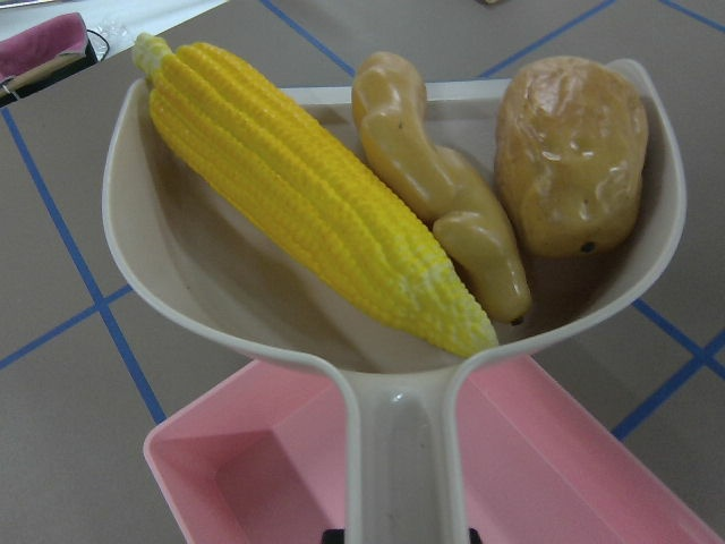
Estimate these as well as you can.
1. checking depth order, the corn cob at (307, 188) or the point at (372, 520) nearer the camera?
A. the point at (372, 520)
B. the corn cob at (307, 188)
A.
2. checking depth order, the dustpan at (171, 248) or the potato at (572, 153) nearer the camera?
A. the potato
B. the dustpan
A.
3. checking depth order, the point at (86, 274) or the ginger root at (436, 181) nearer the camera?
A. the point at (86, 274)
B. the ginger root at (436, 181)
B.
